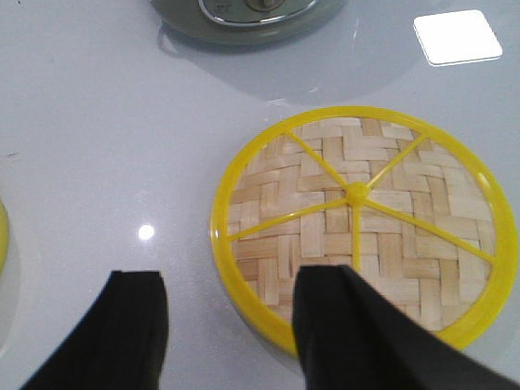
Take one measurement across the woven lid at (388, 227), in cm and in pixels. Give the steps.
Real size ≈ 21.4 cm
Edges: (211, 233), (512, 223)
Size in the image = sqrt((512 - 211)^2 + (233 - 223)^2) = 301 px
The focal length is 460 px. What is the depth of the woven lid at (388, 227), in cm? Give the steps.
Distance from the camera = focal length * real size / size in the image = 460 * 21.4 / 301 = 32.7 cm
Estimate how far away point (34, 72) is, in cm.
52.2
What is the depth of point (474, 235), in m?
0.318
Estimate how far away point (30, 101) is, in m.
0.494
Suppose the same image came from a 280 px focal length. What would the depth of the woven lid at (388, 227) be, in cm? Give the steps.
Distance from the camera = focal length * real size / size in the image = 280 * 21.4 / 301 = 19.9 cm
